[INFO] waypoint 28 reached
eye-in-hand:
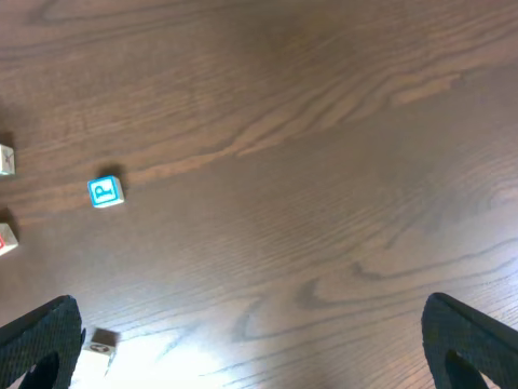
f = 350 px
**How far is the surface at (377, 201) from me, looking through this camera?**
roughly 0.477 m

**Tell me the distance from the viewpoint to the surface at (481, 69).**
roughly 0.518 m

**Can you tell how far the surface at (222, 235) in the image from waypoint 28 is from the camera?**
roughly 0.442 m

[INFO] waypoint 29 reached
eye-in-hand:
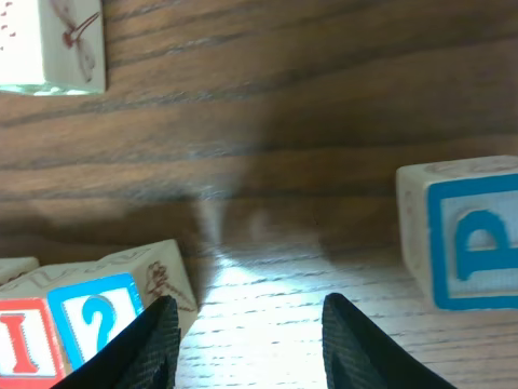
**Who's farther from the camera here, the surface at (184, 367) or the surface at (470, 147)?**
the surface at (184, 367)

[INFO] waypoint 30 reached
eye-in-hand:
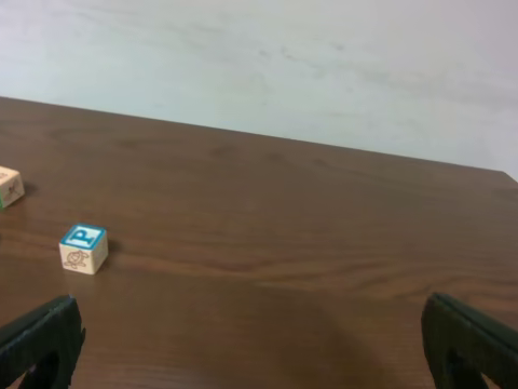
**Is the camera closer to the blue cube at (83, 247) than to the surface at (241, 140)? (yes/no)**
yes

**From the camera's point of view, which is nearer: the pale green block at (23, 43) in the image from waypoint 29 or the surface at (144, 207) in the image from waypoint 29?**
the pale green block at (23, 43) in the image from waypoint 29

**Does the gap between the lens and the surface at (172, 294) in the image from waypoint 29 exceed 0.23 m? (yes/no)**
no

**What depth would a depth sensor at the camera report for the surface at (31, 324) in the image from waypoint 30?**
roughly 0.074 m

